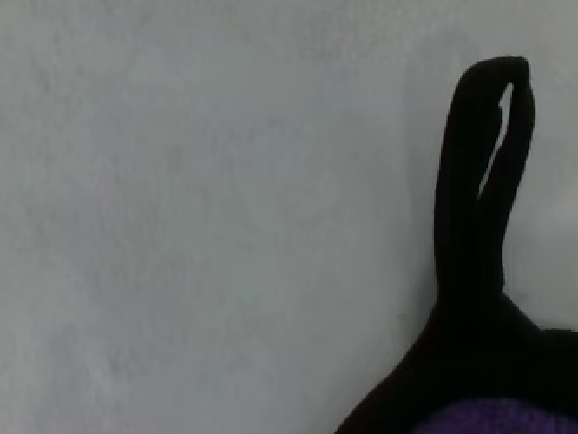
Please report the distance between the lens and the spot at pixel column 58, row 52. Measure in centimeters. 20.6cm
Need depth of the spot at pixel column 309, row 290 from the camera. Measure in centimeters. 20.6cm
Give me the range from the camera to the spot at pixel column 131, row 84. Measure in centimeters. 20.7cm
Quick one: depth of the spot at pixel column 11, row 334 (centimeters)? 19.3cm
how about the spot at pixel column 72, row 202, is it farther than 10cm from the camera yes
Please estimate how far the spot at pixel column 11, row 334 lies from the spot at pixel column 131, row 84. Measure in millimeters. 54mm
